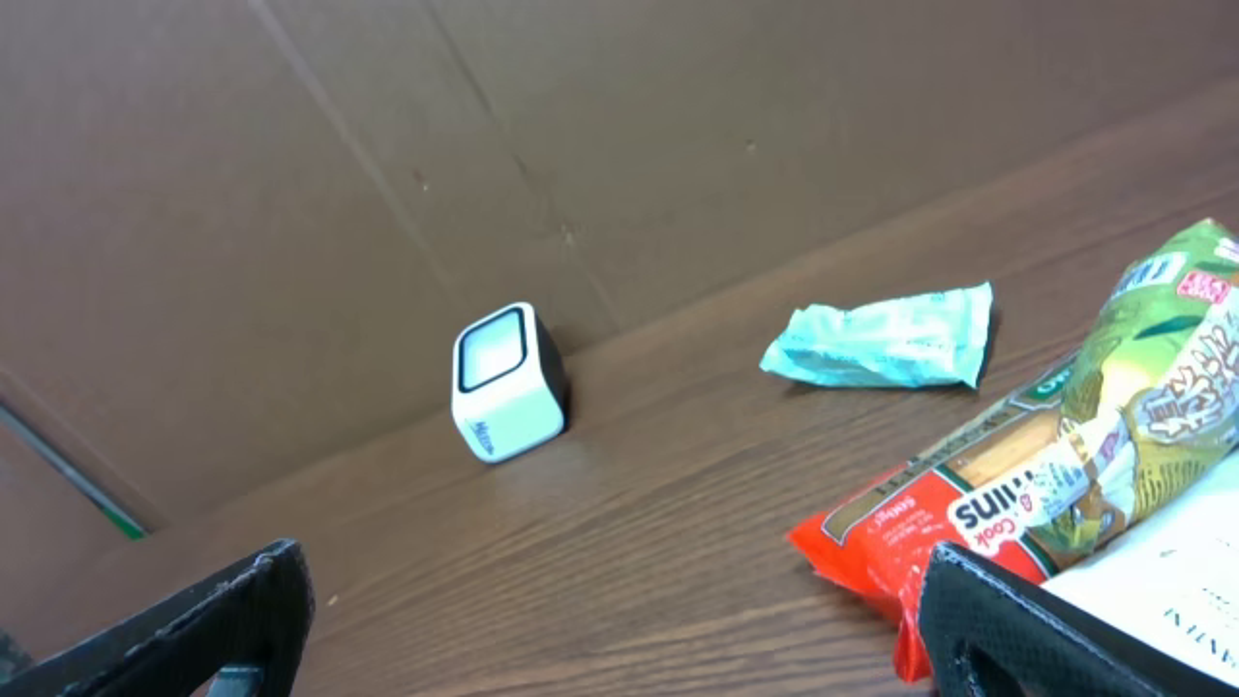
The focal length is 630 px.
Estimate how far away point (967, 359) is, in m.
0.358
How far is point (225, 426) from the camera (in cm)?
80.8
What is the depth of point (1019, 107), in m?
0.531
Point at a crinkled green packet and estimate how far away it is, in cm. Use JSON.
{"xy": [905, 341], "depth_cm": 38.0}
